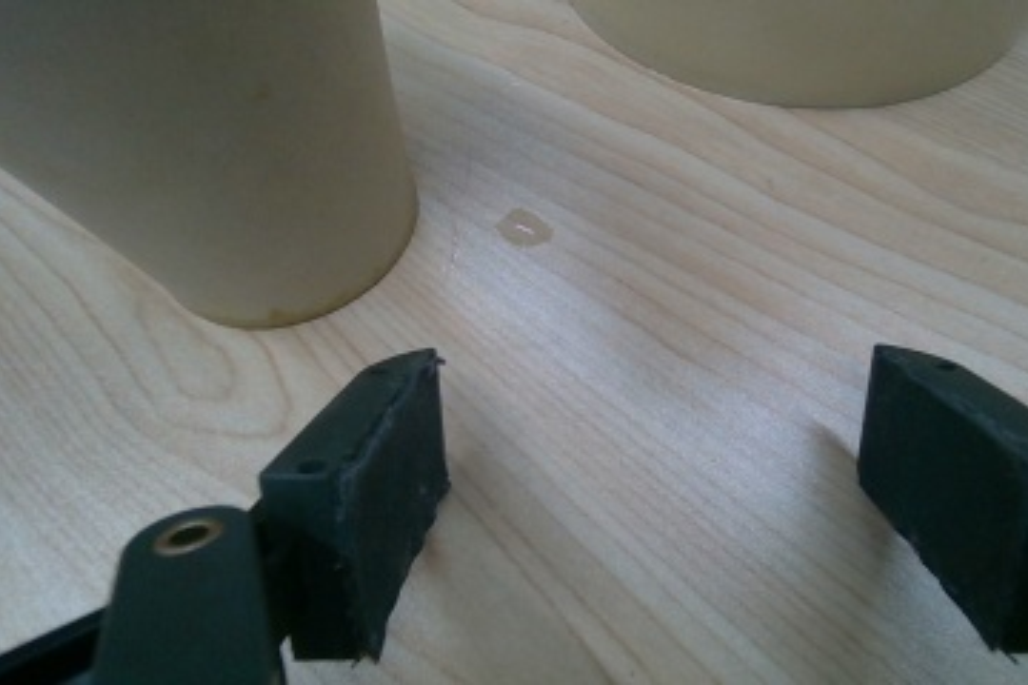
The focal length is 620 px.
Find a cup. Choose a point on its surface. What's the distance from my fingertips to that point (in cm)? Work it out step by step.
Where the fingertips would meet: pixel (647, 378), depth ≈ 11.2 cm
Cup: pixel (795, 52), depth ≈ 13.8 cm
Ahead = object depth − fingertip depth = 13.8 − 11.2 = 2.6 cm
Right of the fingertips ≈ 3.5 cm
Down from the fingertips ≈ -7.1 cm
Straight-line distance = √(ahead² + right² + down²) = √(2.6² + 3.5² + (-7.1)²) = 8.3 cm
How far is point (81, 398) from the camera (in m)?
0.111
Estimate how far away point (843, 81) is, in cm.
14.2
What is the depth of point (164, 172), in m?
0.082
